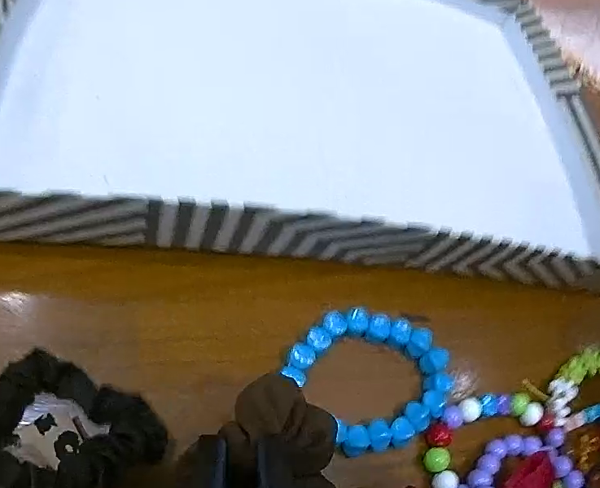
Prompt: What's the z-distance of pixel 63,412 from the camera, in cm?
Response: Estimated at 13.4 cm.

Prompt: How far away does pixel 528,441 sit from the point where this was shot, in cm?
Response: Estimated at 18.2 cm.

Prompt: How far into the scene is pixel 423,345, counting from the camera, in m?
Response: Somewhere near 0.189 m.

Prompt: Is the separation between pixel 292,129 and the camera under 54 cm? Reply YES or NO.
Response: YES

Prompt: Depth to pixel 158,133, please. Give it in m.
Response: Approximately 0.204 m.

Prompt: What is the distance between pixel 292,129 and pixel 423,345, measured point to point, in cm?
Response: Around 11.1 cm, point to point.

